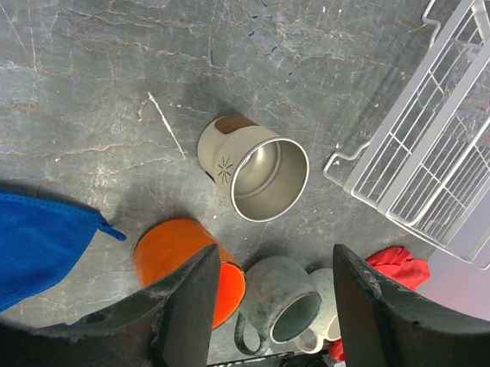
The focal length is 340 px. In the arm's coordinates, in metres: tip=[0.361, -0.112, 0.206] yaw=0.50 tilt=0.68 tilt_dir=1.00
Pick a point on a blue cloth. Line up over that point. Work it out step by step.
Blue cloth: pixel (45, 235)
Going straight down, the gripper lands at: (143, 128)
Error right in the image ≈ -0.095 m
Error up in the image ≈ -0.070 m
Image right, in the arm's axes = (cos(yaw), sin(yaw)) = (cos(0.50), sin(0.50)) = (0.878, 0.479)
Image up, in the arm's axes = (-sin(yaw), cos(yaw)) = (-0.479, 0.878)
Move = error right × image right + error up × image up = -0.095 × (0.878, 0.479) + (-0.070) × (-0.479, 0.878) = (-0.050, -0.107) m
New position = tip + move = (0.361, -0.112) + (-0.050, -0.107) = (0.311, -0.219) m
Length of the move = √((-0.050)² + (-0.107)²) = 0.118 m
Already lined up (within 0.02 m)? 0.118 ≥ 0.02, so no
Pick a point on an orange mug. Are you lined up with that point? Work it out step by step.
Orange mug: pixel (169, 243)
Going straight down, the gripper lands at: (143, 128)
Error right in the image ≈ -0.008 m, ignoring height (the point only appears right of the landing spot because of the viewpoint)
Error up in the image ≈ -0.097 m
Image right, in the arm's axes = (cos(yaw), sin(yaw)) = (cos(0.50), sin(0.50)) = (0.878, 0.479)
Image up, in the arm's axes = (-sin(yaw), cos(yaw)) = (-0.479, 0.878)
Move = error right × image right + error up × image up = -0.008 × (0.878, 0.479) + (-0.097) × (-0.479, 0.878) = (0.039, -0.089) m
New position = tip + move = (0.361, -0.112) + (0.039, -0.089) = (0.400, -0.201) m
Length of the move = √(0.039² + (-0.089)²) = 0.097 m
Lined up (within 0.02 m)? 0.097 ≥ 0.02, so no
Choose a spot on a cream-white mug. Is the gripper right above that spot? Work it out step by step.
Cream-white mug: pixel (258, 166)
Going straight down, the gripper lands at: (143, 128)
Error right in the image ≈ 0.100 m
Error up in the image ≈ -0.056 m
Image right, in the arm's axes = (cos(yaw), sin(yaw)) = (cos(0.50), sin(0.50)) = (0.878, 0.479)
Image up, in the arm's axes = (-sin(yaw), cos(yaw)) = (-0.479, 0.878)
Move = error right × image right + error up × image up = 0.100 × (0.878, 0.479) + (-0.056) × (-0.479, 0.878) = (0.115, -0.001) m
New position = tip + move = (0.361, -0.112) + (0.115, -0.001) = (0.476, -0.113) m
Length of the move = √(0.115² + (-0.001)²) = 0.115 m
Lined up (within 0.02 m)? 0.115 ≥ 0.02, so no
